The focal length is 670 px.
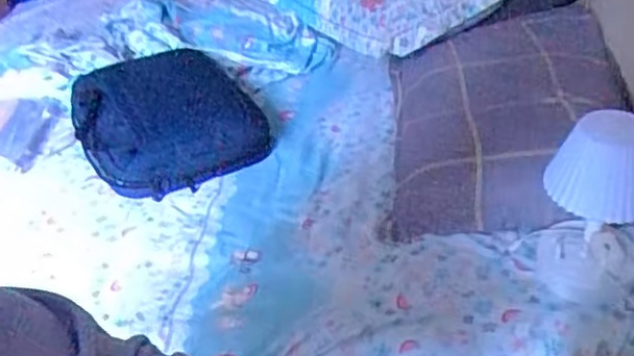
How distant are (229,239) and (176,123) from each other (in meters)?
0.33

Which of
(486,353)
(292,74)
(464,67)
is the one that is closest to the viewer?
(486,353)

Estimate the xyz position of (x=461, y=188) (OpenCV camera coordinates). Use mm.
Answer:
(214, 16, 992)

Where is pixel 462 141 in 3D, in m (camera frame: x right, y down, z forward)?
(0.234, -0.059, 1.074)

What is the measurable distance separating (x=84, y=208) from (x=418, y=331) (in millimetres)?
601

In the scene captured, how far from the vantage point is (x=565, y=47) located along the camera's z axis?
122.4 cm

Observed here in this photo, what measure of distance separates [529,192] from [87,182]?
0.74 metres

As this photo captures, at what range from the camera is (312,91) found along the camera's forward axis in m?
1.43

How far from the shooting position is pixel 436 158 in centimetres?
107.9

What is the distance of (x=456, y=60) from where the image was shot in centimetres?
123.7

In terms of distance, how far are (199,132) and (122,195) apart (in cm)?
19.8

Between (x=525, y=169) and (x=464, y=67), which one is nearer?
(x=525, y=169)

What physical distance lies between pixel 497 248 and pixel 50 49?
109.7 centimetres

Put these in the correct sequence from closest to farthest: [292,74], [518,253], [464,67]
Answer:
[518,253], [464,67], [292,74]

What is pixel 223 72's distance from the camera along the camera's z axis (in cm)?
140.9

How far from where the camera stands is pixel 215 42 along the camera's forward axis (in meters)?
1.48

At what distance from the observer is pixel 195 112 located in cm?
129.2

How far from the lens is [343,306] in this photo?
891 mm

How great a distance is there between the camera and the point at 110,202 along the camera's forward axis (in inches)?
44.35

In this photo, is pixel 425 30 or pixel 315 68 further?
pixel 315 68

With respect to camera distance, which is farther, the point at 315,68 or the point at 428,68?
the point at 315,68

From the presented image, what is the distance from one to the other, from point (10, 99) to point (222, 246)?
707mm

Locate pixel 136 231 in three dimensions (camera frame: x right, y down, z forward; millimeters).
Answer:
(-289, 86, 1067)
